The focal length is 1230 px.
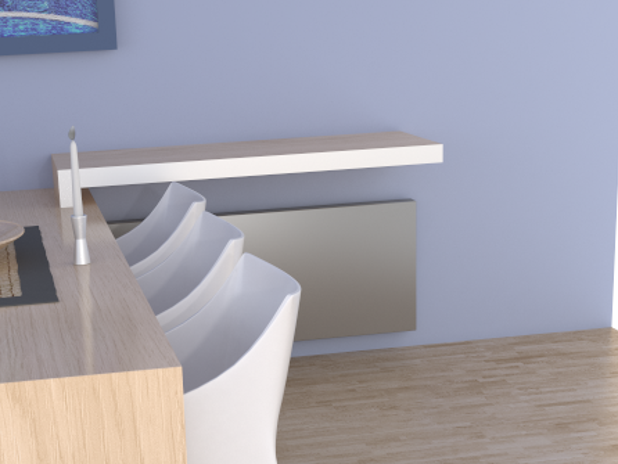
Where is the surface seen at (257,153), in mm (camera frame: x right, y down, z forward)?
(-177, -265, 4183)

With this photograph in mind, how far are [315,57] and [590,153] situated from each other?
116 cm

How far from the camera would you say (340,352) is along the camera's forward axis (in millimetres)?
4777

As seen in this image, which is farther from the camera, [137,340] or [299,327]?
[299,327]

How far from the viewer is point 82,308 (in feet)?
8.65

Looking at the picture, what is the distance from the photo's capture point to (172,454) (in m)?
2.22

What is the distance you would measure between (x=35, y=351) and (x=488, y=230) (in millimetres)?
2810

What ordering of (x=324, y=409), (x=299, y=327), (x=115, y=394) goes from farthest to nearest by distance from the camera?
(x=299, y=327)
(x=324, y=409)
(x=115, y=394)

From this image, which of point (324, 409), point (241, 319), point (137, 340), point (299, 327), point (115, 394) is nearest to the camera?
point (115, 394)

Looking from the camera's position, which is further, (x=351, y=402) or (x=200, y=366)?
(x=351, y=402)

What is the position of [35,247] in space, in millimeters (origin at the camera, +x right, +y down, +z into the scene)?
(-743, 40, 3304)

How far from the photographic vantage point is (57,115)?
4355 mm

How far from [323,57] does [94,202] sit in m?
1.06

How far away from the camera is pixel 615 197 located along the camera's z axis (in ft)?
16.2

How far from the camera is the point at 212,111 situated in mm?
4488

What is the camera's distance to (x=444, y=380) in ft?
14.5

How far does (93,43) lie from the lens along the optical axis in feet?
14.0

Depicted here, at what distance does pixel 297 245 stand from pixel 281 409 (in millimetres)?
707

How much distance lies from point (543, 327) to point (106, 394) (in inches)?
122

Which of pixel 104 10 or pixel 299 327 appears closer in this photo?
pixel 104 10

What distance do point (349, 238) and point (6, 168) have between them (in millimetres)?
1285

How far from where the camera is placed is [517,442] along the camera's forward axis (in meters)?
3.78

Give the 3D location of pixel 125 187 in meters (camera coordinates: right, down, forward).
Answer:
(-0.67, -0.16, 4.46)
